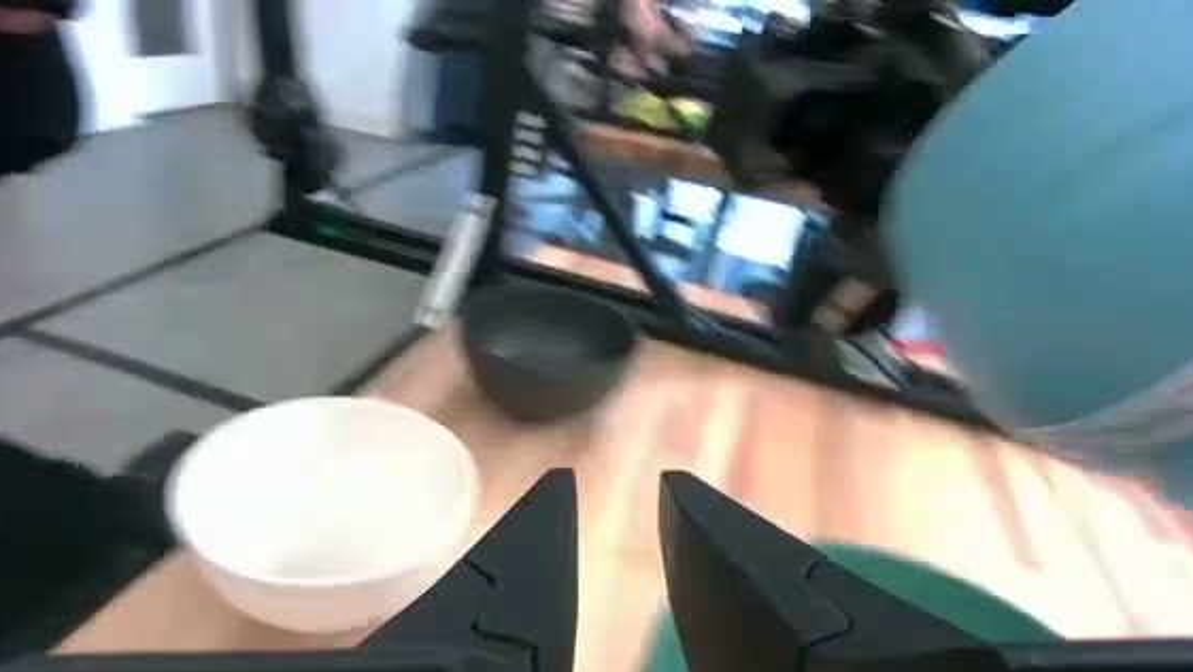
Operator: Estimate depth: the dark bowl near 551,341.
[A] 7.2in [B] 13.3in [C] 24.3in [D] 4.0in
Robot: C
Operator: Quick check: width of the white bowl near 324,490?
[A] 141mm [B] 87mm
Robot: A
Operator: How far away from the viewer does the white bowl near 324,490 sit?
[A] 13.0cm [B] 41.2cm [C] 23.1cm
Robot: B
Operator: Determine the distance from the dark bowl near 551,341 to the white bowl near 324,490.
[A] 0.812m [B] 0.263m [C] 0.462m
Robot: B
